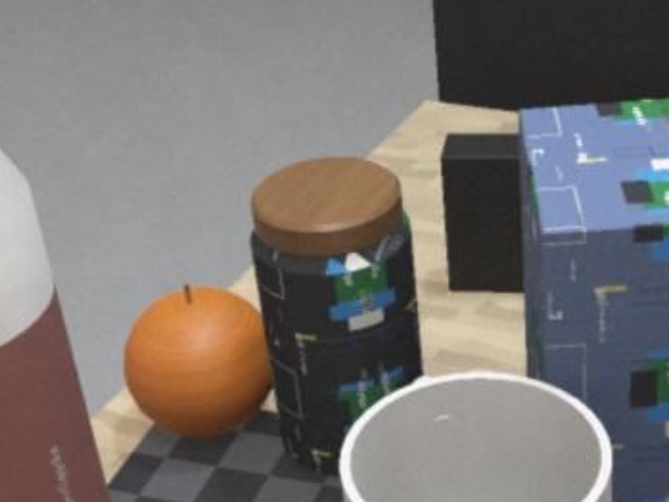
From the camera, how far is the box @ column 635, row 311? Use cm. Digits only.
43.1
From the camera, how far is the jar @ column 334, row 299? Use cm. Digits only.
51.1
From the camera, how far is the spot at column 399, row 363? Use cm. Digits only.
53.9
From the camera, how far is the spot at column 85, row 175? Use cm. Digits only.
282.1
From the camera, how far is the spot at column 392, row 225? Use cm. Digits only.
51.3
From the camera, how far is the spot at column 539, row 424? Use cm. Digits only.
45.2
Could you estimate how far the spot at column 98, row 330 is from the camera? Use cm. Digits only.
228.6
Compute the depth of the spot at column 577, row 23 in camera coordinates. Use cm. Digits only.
86.3
